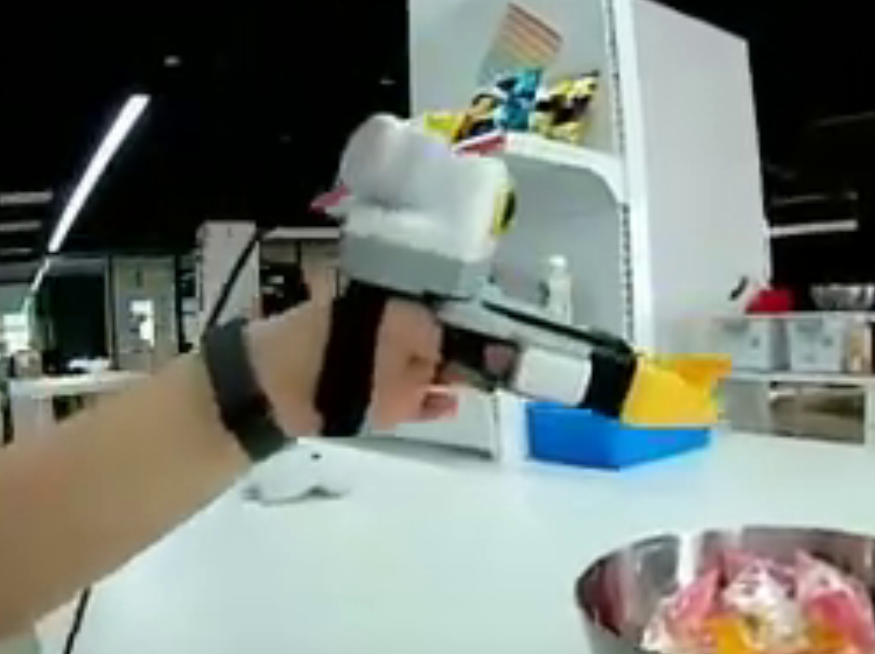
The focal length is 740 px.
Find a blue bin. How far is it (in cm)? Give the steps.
Location: (565, 435)
Edge pixels: (530, 430), (679, 451)
Apparent span = √((679 - 530)² + (451 - 430)²) = 150 px
Real span ≈ 23.9 cm
Depth = focal length × real span / apparent span = 740 × 23.9 / 150 = 117.9 cm
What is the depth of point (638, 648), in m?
0.28
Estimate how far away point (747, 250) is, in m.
3.53
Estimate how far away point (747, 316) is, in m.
2.87
